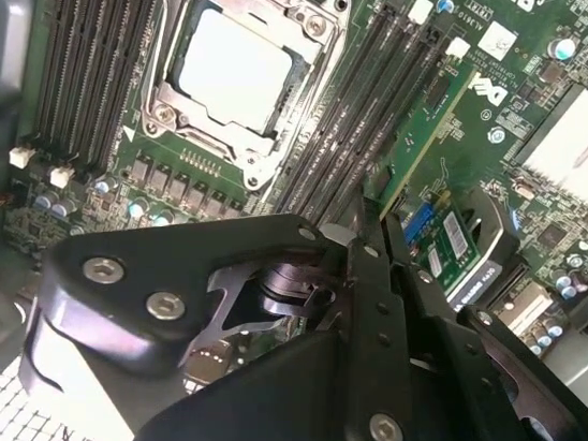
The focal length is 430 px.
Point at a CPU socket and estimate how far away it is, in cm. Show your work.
Position in the image: (244, 65)
Endpoints: (154, 60), (318, 95)
Span in pixels = √((318 − 154)² + (95 − 60)²) = 168 px
Physical span ≈ 7.7 cm
Distance = focal length × physical span / span in pixels = 430 × 7.7 / 168 = 19.7 cm
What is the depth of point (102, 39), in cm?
19.1
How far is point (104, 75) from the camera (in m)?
0.199
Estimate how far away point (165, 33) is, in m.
0.187
